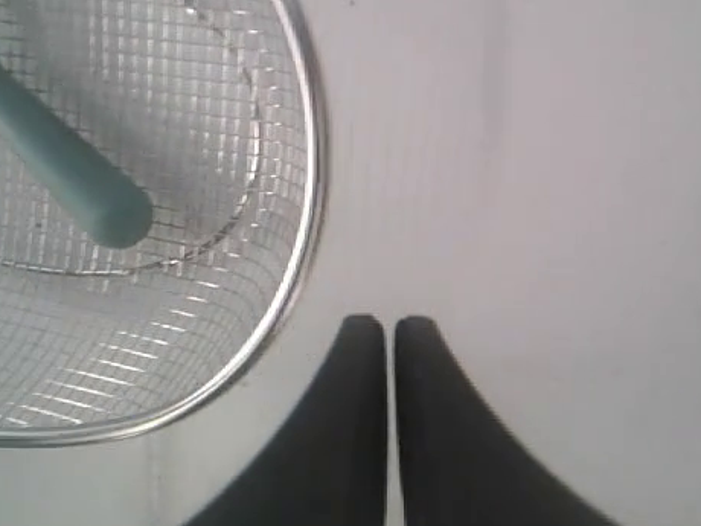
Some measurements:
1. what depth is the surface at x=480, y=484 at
75 mm.
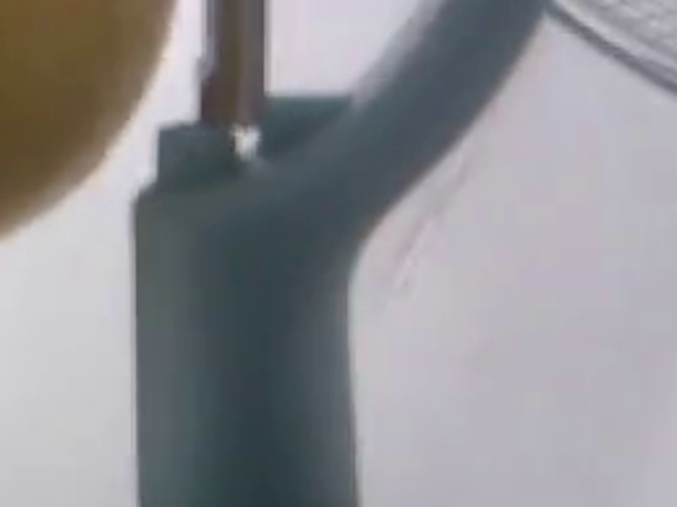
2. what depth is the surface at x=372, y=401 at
355 mm.
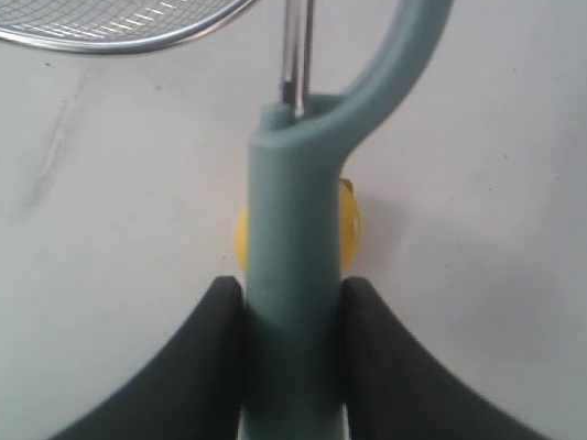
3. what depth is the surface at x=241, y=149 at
285 mm.
